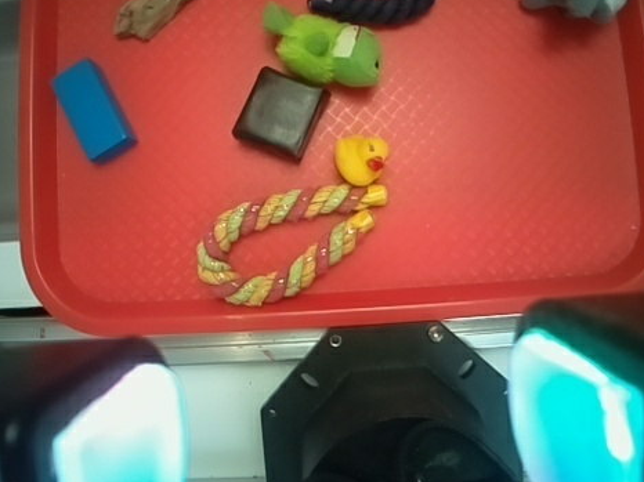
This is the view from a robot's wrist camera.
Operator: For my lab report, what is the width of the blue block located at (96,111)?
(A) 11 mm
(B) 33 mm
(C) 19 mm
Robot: B
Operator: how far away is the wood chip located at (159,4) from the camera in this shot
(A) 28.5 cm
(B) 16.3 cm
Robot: A
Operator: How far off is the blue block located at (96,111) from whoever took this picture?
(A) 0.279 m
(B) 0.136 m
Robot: A
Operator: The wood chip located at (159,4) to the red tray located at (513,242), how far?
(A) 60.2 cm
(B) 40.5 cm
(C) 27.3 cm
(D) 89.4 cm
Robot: C
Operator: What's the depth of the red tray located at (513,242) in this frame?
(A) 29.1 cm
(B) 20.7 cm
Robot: A
